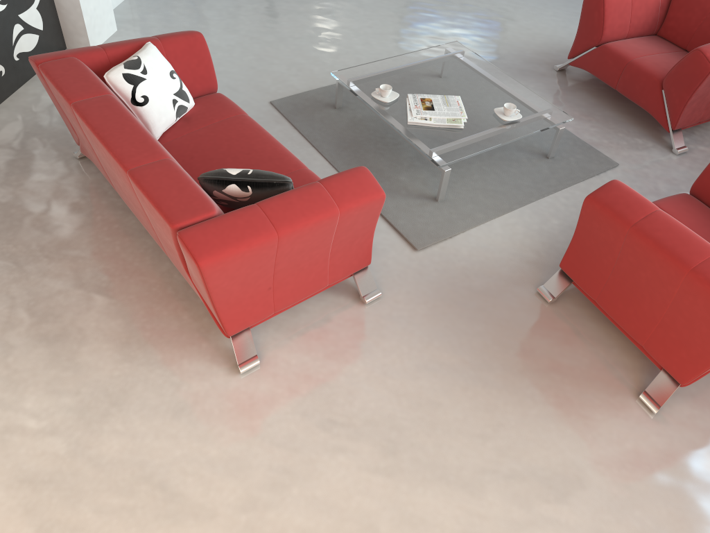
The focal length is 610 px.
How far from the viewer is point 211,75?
3556 mm

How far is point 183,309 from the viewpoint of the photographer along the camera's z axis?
2.94 m

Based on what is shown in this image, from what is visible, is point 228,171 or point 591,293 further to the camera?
point 591,293

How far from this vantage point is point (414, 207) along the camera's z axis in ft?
11.8

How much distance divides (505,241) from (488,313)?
1.87 ft

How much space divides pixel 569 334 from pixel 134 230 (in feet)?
7.59

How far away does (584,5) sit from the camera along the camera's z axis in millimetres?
4505

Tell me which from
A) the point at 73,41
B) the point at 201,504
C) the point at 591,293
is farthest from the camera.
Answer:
the point at 73,41

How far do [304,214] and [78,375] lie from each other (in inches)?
47.7

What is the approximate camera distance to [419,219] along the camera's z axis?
3.52 m

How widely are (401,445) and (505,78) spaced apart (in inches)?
108

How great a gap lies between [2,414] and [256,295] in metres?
1.12

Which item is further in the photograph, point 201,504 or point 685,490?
point 685,490

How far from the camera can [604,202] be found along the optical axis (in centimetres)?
273

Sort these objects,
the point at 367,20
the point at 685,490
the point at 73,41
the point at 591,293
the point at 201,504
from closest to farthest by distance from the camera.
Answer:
the point at 201,504
the point at 685,490
the point at 591,293
the point at 73,41
the point at 367,20

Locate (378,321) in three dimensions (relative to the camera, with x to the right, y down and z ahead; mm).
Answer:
(113, 268, 2986)

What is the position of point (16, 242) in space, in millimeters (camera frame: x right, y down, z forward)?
(-1740, -123, 3166)

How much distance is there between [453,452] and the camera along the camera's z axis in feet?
8.30

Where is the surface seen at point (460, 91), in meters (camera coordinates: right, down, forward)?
(0.69, -1.14, 4.02)

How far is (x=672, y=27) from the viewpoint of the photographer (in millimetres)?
4602

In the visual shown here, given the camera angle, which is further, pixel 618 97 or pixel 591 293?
pixel 618 97

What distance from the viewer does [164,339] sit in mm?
2815

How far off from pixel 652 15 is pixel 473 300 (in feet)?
9.84
